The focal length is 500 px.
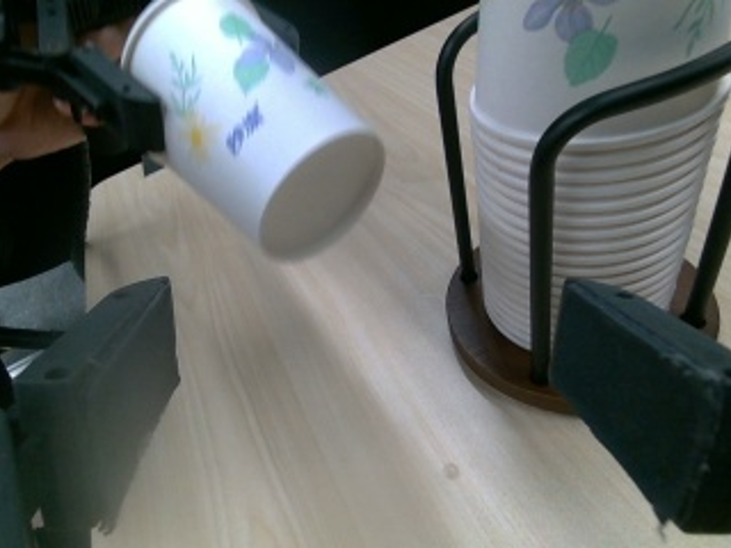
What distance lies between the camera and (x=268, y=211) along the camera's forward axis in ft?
0.485

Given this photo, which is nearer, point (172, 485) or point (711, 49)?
point (711, 49)

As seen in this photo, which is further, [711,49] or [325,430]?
[325,430]

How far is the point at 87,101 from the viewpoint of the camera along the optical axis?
163mm

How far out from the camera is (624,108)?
0.401 ft

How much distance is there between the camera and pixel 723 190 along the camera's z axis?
0.542ft

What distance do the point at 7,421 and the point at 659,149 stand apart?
0.160 m

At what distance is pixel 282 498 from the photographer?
0.662ft

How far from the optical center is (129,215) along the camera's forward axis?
0.403 meters

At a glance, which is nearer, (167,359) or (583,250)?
(167,359)

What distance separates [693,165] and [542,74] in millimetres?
55

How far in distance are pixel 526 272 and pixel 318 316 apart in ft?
0.403

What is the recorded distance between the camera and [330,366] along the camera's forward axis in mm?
245

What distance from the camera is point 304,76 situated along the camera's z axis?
155 millimetres

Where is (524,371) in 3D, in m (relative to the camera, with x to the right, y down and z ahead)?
(0.063, 0.039, 0.206)

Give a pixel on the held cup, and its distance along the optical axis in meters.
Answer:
(252, 122), 0.145 meters

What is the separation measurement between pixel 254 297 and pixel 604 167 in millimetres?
203

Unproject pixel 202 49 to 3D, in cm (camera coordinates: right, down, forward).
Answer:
(-5.1, -7.1, 15.1)
